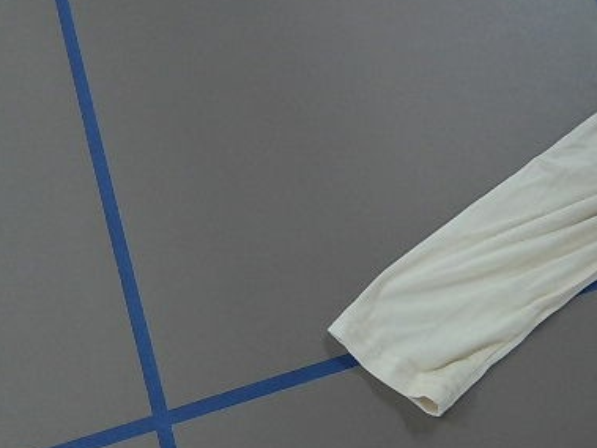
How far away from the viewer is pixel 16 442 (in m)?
0.474

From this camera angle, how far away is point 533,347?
47.6 cm

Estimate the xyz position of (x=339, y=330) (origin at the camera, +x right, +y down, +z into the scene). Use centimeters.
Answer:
(2.7, 7.1, 48.2)

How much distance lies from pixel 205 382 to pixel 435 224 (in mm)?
192

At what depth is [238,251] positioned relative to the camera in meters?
0.515

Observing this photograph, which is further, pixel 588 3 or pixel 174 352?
pixel 588 3

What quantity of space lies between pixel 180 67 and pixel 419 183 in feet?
0.671

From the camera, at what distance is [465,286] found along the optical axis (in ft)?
1.613

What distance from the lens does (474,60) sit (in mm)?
561

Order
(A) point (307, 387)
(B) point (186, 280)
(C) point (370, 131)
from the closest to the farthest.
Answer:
(A) point (307, 387)
(B) point (186, 280)
(C) point (370, 131)

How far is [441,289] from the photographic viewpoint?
0.492 metres

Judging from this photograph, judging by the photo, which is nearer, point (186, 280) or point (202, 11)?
point (186, 280)

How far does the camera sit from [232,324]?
19.49 inches

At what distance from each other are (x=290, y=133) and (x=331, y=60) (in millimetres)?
68

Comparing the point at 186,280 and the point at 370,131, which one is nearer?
the point at 186,280

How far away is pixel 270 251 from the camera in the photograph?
20.21 inches

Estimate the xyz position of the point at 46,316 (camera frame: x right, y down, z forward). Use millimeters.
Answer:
(-173, 63, 505)

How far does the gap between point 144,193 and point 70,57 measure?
0.133m

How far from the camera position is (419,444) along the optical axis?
18.00 inches

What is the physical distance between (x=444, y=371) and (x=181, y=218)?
212mm

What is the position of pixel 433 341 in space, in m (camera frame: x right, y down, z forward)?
(0.090, 0.078, 0.478)

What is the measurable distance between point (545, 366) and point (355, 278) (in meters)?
0.139

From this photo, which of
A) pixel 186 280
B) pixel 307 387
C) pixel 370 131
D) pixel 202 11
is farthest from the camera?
pixel 202 11
